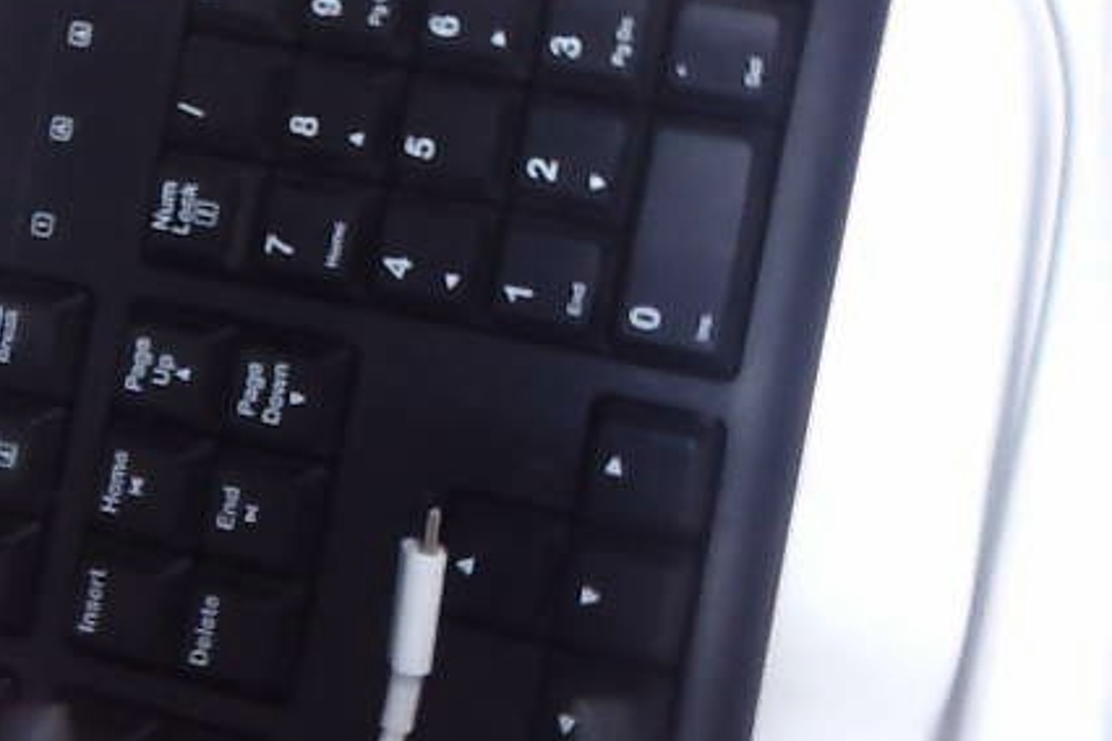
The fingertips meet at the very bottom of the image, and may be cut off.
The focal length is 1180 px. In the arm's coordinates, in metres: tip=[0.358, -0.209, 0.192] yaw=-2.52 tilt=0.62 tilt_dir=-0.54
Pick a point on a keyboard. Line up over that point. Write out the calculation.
Keyboard: at (434, 6)
Where the gripper would land: (518, 534)
Offset right in the picture ≈ -0.014 m
Offset up in the picture ≈ 0.079 m
Picture right, in the arm's axes = (cos(yaw), sin(yaw)) = (cos(-2.52), sin(-2.52)) = (-0.813, -0.582)
Picture up, in the arm's axes = (-sin(yaw), cos(yaw)) = (0.582, -0.813)
Move = offset right * picture right + offset up * picture up = -0.014 * (-0.813, -0.582) + 0.079 * (0.582, -0.813) = (0.057, -0.056) m
Target = tip + move = (0.358, -0.209) + (0.057, -0.056) = (0.415, -0.265) m
Length of the move = sqrt(0.057^2 + (-0.056)^2) = 0.080 m
Lined up to begin with (within 0.02 m)? 0.080 >= 0.02, so no
